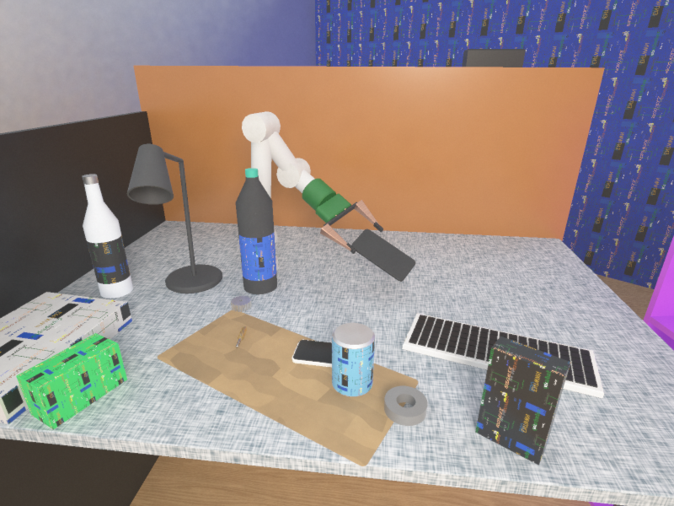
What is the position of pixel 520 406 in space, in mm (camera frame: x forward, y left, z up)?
(585, -261, -219)

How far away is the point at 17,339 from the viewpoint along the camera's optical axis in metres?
0.78

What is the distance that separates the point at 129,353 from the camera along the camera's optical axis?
827 millimetres

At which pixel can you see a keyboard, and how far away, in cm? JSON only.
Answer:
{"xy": [480, 341], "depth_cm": 84.4}

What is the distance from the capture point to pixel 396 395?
0.69 metres

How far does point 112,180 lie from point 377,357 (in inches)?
38.28

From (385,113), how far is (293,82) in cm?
31.0

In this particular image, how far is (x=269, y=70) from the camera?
4.287 ft

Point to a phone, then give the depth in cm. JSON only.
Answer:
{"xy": [383, 255], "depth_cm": 101.3}

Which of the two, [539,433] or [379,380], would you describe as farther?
[379,380]

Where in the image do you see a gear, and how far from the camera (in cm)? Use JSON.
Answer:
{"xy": [241, 304], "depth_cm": 97.0}

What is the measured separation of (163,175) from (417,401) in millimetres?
576

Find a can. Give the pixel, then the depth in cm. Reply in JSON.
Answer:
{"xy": [352, 359], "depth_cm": 68.1}

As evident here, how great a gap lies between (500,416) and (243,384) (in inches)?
17.14

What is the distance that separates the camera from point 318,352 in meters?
0.82

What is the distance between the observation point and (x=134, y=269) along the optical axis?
1178 mm

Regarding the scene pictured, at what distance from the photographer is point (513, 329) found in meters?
0.91

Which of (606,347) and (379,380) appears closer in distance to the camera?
(379,380)

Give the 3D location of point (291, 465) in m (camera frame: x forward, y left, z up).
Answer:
(0.615, 0.068, -0.319)

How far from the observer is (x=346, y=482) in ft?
4.94

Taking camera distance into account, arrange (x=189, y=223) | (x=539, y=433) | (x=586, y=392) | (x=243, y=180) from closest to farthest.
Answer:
(x=539, y=433)
(x=586, y=392)
(x=189, y=223)
(x=243, y=180)
